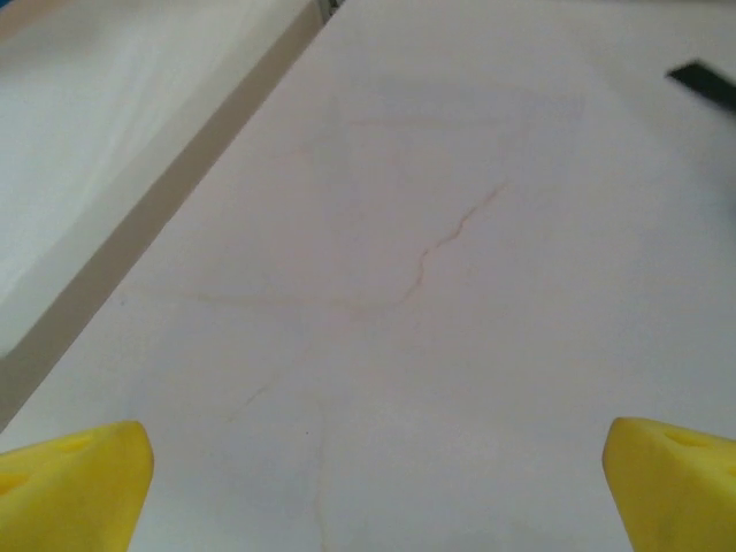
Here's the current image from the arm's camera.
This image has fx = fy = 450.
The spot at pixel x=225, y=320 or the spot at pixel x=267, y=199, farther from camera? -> the spot at pixel x=267, y=199
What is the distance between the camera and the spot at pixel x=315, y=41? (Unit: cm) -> 41.1 centimeters
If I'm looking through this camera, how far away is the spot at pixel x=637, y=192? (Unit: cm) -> 26.0 centimeters
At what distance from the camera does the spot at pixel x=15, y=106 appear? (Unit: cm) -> 25.4 centimeters
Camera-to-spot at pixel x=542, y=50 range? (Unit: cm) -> 34.8 centimeters
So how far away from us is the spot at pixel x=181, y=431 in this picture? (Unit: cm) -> 23.0 centimeters
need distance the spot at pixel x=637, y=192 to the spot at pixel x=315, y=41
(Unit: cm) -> 30.4 centimeters
